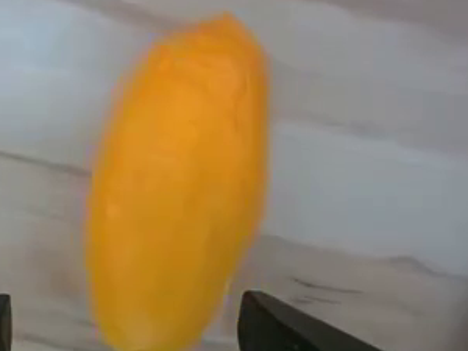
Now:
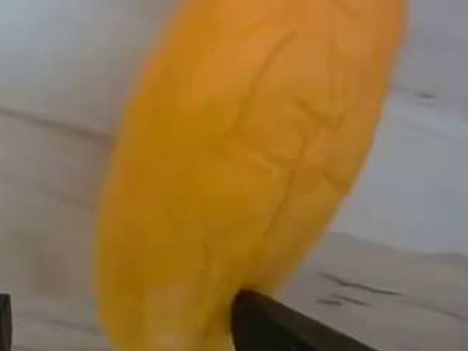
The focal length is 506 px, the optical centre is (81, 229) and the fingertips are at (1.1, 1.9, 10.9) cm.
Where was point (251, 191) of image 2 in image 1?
[180, 216]
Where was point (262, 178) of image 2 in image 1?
[187, 207]
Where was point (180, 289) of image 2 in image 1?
[143, 292]
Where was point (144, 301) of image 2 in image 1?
[118, 302]
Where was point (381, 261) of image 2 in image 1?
[342, 265]
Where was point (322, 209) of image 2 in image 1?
[237, 230]
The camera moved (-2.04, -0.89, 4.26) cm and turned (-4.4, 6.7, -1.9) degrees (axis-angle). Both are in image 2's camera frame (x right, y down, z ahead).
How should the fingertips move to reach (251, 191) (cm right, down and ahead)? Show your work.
Same point in image 1: (180, 216)
Lens distortion: small
Without the rotation = (180, 216) rotated by (4.4, -6.7, 1.9) degrees = (121, 180)
Parallax in x = 121 - 251 = -130 px
Pixels from centre = 121 - 81 = 40 px
Depth = (focal length * move right - pixels from centre * move ahead) / parallax = (506 * (-2.04) - 40 * 4.26) / (-130) = (-1032.24 - 170.4) / (-130) = -1202.64 / (-130) = 9.3 cm
Right of the camera = (x - centre x) * depth / focal length = (251 - 81) * 9.3 / 506 = 3.1 cm
Down from the camera = (y - centre y) * depth / focal length = (191 - 229) * 9.3 / 506 = -0.7 cm
Offset = (right, down, depth) - fingertips = (3.1, -0.7, 9.3) - (1.1, 1.9, 10.9) = (2.0, -2.6, -1.6) cm
If I closed now, would that point be between the fingertips? no
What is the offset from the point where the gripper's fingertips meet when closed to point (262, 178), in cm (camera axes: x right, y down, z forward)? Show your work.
Same point in image 1: (187, 207)
Lens distortion: small
Without the rotation = (187, 207) rotated by (4.4, -6.7, 1.9) degrees = (128, 171)
Parallax in x = 128 - 262 = -134 px
Pixels from centre = 128 - 81 = 47 px
Depth = (focal length * move right - pixels from centre * move ahead) / parallax = (506 * (-2.04) - 47 * 4.26) / (-134) = (-1032.24 - 200.22) / (-134) = -1232.46 / (-134) = 9.2 cm
Right of the camera = (x - centre x) * depth / focal length = (262 - 81) * 9.2 / 506 = 3.3 cm
Down from the camera = (y - centre y) * depth / focal length = (178 - 229) * 9.2 / 506 = -0.9 cm
Offset = (right, down, depth) - fingertips = (3.3, -0.9, 9.2) - (1.1, 1.9, 10.9) = (2.2, -2.8, -1.7) cm
If I closed now, would that point be between the fingertips? no
